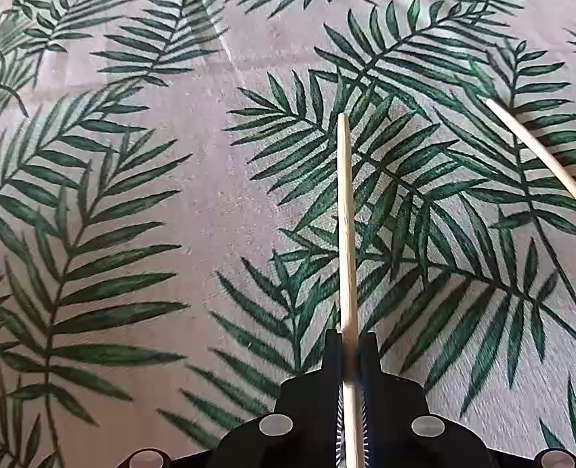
Relative to the camera, the surface at x=254, y=246 sits at a depth of 151mm.
Subtracting the depth of the surface at x=534, y=375 from that of the surface at x=439, y=68 gives 61mm.
The camera sees the surface at x=309, y=189 at a depth of 159mm.
